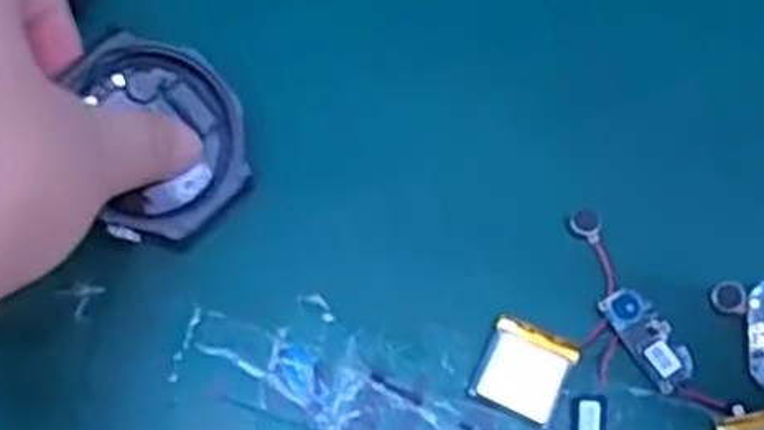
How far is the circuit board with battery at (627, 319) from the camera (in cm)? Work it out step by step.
Opposite edges: (492, 405), (740, 405)
Real size: about 6.3 cm
Size in the image = 740 - 492 = 248 px
Focal length: about 1000 px
Depth = focal length * real size / size in the image = 1000 * 6.3 / 248 = 25.4 cm
